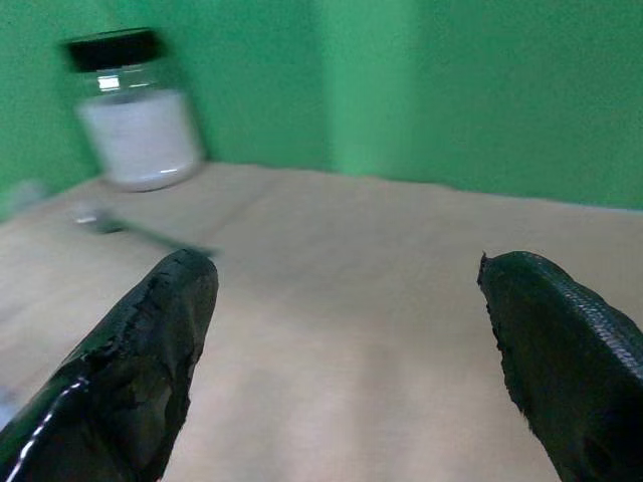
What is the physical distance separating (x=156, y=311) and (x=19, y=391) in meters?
0.243

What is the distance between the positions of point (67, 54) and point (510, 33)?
0.388 meters

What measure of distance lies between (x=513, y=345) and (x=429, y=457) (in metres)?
0.123

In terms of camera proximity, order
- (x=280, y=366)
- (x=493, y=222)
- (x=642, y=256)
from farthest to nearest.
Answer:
(x=493, y=222), (x=642, y=256), (x=280, y=366)

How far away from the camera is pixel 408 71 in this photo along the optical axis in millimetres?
341

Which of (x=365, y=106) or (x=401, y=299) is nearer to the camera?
(x=401, y=299)

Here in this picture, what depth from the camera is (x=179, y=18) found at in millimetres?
428

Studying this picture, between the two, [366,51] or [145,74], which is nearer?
[366,51]

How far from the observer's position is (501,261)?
89mm

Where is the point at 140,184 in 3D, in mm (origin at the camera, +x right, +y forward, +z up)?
(-199, 444, 57)

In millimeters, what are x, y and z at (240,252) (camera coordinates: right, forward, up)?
(-67, 334, -13)

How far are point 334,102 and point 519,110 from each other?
16.4 centimetres

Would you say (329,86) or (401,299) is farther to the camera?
(329,86)

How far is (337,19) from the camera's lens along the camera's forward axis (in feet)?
1.146

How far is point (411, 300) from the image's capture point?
26.5 centimetres

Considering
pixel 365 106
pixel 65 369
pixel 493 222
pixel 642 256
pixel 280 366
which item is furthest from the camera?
pixel 365 106

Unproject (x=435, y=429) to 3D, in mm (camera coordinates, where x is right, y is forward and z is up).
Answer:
(54, 191, -91)

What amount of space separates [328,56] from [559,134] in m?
0.204

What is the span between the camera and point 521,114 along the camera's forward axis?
1.024 feet

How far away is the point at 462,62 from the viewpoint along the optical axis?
12.42 inches

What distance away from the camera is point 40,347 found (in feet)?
0.888

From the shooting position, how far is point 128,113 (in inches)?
16.05

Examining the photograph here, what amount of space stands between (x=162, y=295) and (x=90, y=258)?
1.077ft
